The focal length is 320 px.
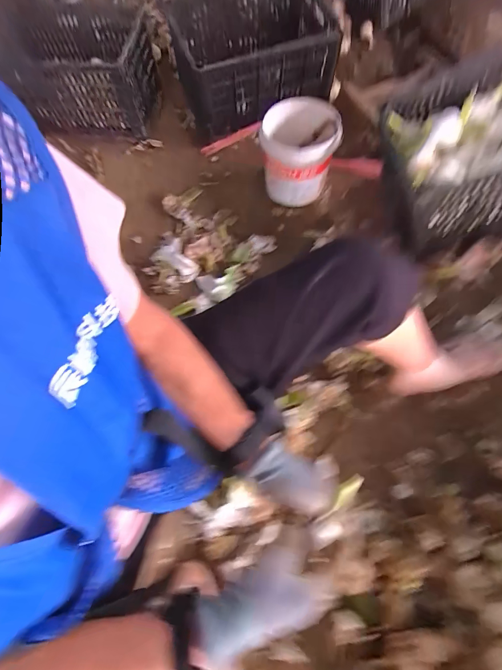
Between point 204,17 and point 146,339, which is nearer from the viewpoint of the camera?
point 146,339

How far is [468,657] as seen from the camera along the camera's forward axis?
459 millimetres

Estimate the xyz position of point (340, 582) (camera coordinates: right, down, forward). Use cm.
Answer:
(14.5, 39.9, 53.2)

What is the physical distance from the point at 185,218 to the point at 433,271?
65.4cm

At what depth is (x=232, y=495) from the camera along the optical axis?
22.31 inches

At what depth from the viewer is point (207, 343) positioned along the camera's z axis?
415mm

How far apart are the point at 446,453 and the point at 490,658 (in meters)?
0.287

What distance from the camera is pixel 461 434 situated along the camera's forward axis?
0.635 m

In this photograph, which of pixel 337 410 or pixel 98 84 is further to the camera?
pixel 98 84

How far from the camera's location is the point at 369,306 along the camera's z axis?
13.87 inches

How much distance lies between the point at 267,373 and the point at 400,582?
404mm

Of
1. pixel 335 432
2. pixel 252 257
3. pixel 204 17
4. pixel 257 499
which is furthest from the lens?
pixel 204 17

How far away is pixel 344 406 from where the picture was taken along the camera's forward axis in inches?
26.51

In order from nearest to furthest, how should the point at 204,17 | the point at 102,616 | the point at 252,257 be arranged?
1. the point at 102,616
2. the point at 252,257
3. the point at 204,17

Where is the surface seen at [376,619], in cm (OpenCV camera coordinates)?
(20.2, 45.5, 53.1)

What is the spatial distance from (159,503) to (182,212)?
75.9 cm

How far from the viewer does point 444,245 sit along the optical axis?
0.762m

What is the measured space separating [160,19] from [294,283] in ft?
5.398

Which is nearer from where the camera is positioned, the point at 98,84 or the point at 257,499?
the point at 257,499

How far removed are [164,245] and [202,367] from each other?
1.871ft

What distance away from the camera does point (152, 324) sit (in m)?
0.365

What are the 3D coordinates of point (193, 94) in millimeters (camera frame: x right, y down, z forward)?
(-185, -775, 1000)

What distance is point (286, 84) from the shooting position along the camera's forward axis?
3.423 feet
